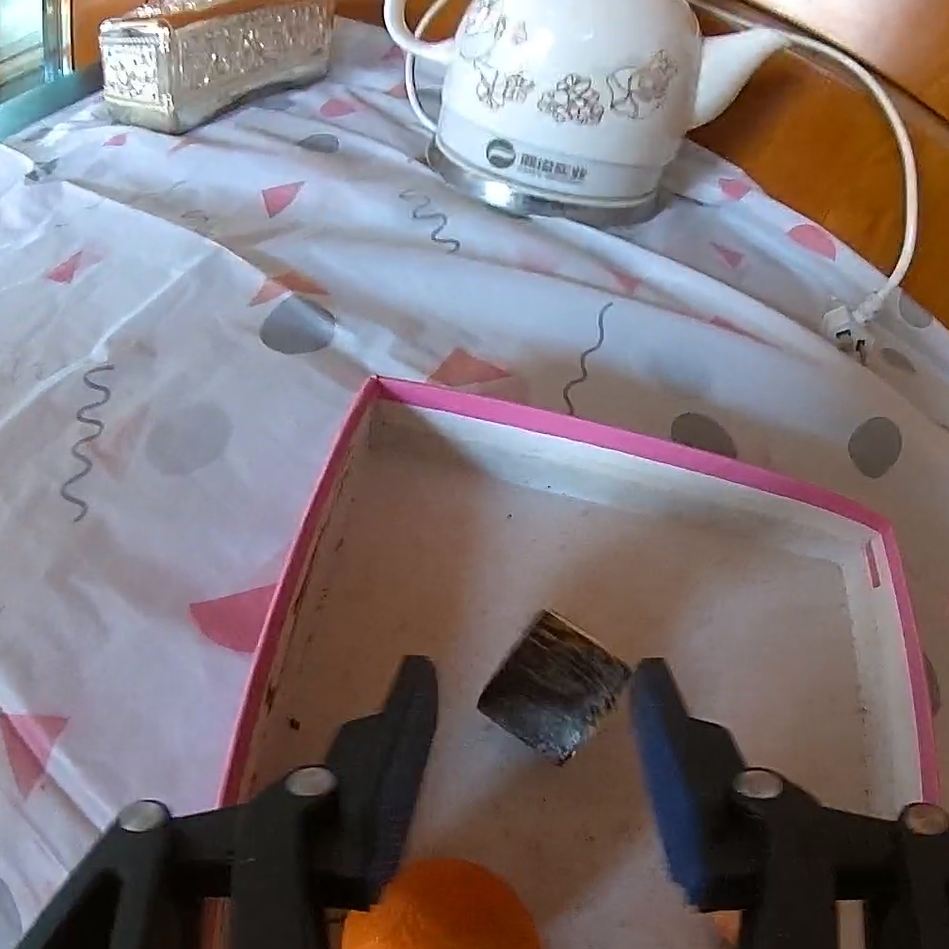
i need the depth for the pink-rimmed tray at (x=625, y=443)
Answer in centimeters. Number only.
17.0
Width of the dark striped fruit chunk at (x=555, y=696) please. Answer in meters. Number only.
0.024
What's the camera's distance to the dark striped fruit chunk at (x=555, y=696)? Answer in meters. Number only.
0.118
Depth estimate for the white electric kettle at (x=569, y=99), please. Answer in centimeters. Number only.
22.9
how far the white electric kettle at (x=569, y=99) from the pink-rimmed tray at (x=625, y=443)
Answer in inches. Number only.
7.6
